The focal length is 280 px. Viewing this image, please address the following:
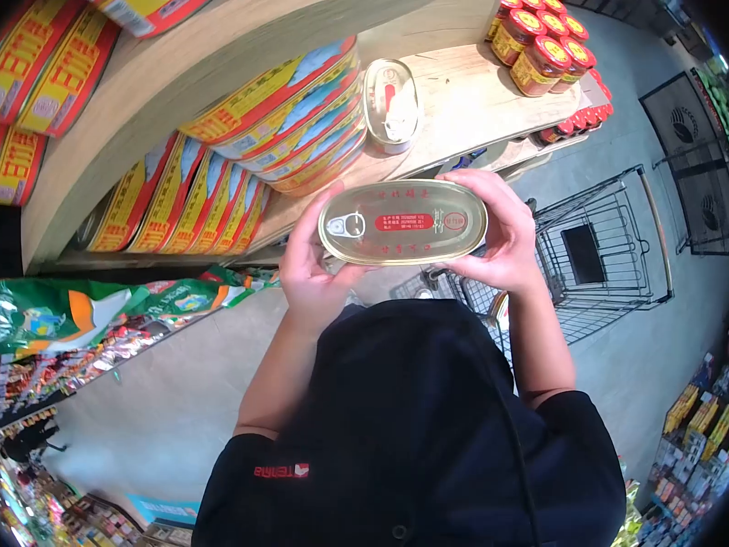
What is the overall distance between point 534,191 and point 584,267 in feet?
2.46

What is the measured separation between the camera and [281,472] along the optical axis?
7.84 inches

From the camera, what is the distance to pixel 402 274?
1.45 meters

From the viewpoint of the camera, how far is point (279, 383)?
12.65 inches

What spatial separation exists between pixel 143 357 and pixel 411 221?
221.9 cm

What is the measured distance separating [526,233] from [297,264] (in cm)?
20.8

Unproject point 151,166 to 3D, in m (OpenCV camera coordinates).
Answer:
(-0.154, -0.079, 0.149)

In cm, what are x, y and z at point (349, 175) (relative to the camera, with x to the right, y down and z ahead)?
(-1.9, -13.2, 36.4)

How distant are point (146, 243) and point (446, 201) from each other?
0.852ft

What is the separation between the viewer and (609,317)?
2.125 ft

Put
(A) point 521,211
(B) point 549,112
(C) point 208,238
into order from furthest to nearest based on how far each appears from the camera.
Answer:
(B) point 549,112 > (C) point 208,238 > (A) point 521,211

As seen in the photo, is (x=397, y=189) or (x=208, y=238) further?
(x=208, y=238)

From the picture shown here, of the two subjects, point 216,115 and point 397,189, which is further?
point 397,189

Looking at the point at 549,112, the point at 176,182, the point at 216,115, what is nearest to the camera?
the point at 216,115

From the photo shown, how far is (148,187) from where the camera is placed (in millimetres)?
155

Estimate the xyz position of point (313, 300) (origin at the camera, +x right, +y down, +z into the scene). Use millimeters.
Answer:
(-51, 27, 272)

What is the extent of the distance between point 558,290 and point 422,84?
1.07 meters

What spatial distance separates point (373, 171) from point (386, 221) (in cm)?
15.2

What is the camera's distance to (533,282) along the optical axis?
0.846 feet

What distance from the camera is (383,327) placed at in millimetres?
404

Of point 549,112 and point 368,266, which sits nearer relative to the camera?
point 368,266

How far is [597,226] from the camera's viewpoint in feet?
2.31

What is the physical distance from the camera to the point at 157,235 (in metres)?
0.19
